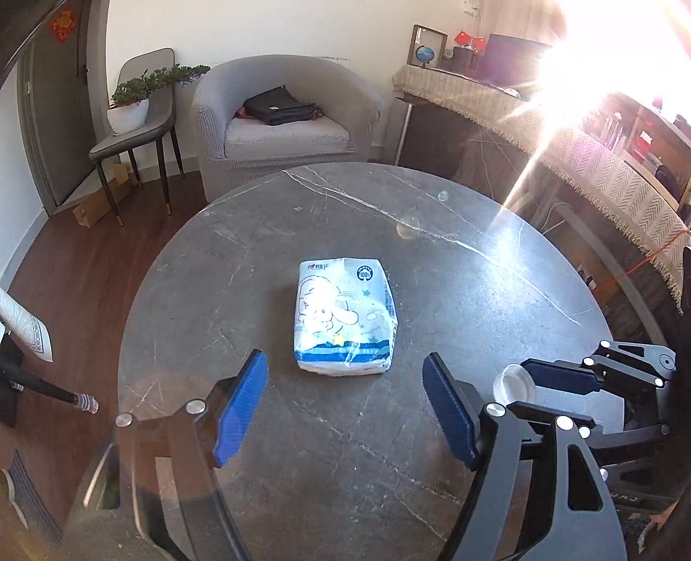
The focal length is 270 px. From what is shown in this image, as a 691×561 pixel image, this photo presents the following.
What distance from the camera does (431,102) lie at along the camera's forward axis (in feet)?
3.51

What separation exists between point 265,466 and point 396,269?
16.9cm

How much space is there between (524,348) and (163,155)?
1298mm

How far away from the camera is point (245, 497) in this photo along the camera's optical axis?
93 millimetres

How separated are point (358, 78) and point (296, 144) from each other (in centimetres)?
42.2

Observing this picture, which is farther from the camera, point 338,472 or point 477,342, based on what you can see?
point 477,342

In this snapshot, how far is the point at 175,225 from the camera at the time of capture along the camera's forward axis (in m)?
0.99

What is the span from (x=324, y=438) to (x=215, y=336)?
0.09m

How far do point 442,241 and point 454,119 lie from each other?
1.48 metres

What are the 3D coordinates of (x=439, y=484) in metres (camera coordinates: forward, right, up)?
(0.107, 0.052, -0.108)

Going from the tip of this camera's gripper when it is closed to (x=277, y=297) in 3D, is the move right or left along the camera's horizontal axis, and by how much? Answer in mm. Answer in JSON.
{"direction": "left", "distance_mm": 45}

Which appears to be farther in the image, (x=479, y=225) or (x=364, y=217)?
(x=479, y=225)

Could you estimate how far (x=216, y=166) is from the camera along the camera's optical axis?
0.82 meters

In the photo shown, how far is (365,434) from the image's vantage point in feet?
0.41

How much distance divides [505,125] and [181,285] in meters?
1.08

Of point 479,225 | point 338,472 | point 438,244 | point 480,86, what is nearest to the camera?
point 338,472

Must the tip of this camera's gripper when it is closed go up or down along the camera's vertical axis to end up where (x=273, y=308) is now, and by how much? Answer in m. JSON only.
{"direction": "up", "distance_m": 0.020}

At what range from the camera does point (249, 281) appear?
18.4cm

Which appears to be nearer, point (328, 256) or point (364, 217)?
point (328, 256)

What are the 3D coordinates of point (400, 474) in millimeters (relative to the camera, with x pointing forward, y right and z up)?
(111, 31, -99)

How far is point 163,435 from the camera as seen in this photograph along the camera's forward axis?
0.06 metres

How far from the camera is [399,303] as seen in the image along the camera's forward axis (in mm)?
187

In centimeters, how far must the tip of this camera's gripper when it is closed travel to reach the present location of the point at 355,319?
2.9

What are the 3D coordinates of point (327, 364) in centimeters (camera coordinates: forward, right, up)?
(13.5, -0.8, -4.1)

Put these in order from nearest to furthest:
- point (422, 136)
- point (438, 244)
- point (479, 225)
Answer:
point (438, 244) → point (479, 225) → point (422, 136)

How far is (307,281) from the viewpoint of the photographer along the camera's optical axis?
164mm

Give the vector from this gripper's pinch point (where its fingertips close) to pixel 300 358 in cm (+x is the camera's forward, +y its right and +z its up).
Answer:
(0.2, -2.2, -0.3)
